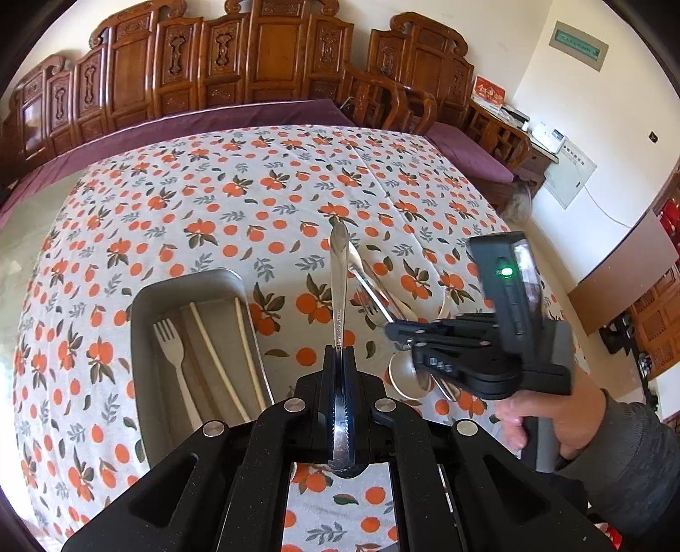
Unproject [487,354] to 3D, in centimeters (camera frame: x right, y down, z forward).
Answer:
(10.3, 4.6, 15.7)

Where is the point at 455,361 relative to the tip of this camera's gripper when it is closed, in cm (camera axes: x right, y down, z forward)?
(8.0, 1.5, 3.2)

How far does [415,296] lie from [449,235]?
0.17 m

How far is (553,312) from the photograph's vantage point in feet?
1.27

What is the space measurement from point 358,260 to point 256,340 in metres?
0.17

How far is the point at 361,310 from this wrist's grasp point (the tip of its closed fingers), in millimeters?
181

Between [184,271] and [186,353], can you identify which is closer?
[186,353]

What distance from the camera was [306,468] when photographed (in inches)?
7.93

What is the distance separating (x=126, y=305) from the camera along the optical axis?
0.804 feet

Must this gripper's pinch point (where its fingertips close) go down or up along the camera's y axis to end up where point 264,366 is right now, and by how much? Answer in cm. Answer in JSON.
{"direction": "down", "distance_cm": 4.4}

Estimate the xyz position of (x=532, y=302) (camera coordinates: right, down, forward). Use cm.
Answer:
(12.0, 0.9, 13.0)

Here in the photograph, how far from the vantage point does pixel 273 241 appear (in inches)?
13.49

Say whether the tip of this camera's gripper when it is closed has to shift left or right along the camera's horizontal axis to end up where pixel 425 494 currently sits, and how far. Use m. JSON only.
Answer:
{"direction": "right", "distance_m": 0.020}

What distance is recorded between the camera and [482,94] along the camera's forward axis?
3.756 ft

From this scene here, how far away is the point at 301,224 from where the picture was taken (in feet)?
1.21

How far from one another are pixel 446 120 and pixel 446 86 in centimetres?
23.0

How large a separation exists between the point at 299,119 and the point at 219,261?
0.81 m

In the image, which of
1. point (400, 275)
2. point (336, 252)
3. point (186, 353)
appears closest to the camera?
point (336, 252)

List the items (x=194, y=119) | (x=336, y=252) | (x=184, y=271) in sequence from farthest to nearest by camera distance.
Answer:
(x=194, y=119), (x=184, y=271), (x=336, y=252)

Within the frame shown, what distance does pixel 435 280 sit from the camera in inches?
14.25

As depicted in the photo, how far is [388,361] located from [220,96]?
1265 mm

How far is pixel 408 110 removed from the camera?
80.7 centimetres

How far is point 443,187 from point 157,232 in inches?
22.40

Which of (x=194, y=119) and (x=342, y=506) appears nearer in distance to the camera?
(x=342, y=506)

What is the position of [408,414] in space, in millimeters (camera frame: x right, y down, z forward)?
(22, 40, 75)

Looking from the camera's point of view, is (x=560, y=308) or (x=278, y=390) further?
(x=560, y=308)

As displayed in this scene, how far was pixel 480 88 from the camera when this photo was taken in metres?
1.12
